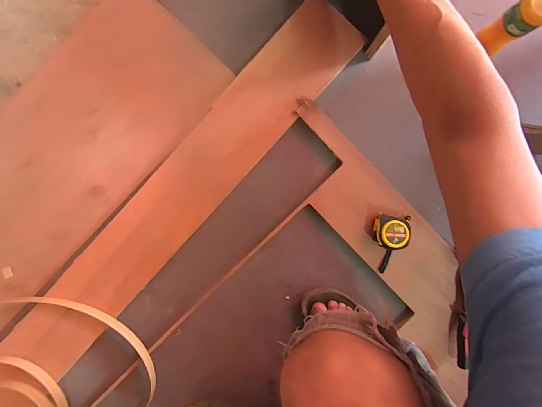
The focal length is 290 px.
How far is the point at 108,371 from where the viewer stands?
24.16 inches

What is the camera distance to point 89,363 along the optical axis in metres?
0.61

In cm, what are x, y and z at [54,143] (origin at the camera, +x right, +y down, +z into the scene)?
(-44.2, -12.3, 59.9)

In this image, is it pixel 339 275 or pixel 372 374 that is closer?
pixel 372 374

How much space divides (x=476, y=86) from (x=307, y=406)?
0.29m

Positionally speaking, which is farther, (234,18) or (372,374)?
(234,18)

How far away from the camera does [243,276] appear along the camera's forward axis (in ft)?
1.97

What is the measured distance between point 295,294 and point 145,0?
66.3cm

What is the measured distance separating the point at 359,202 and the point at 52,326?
2.169ft

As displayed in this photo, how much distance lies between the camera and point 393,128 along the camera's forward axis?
60.1 centimetres

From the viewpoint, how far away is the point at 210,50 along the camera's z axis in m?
0.59

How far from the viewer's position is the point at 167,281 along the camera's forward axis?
23.68 inches

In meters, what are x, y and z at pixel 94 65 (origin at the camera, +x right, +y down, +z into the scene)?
(-0.362, -0.283, 0.601)

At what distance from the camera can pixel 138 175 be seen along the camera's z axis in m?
0.60

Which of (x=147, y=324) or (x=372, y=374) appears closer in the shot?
(x=372, y=374)

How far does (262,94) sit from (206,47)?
154mm

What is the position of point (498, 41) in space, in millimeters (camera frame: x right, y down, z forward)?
(428, -304, 551)

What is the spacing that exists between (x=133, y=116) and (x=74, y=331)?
451mm

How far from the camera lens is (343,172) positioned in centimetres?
57.4

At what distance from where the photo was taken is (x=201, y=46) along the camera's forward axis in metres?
0.59

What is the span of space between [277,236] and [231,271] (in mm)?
121
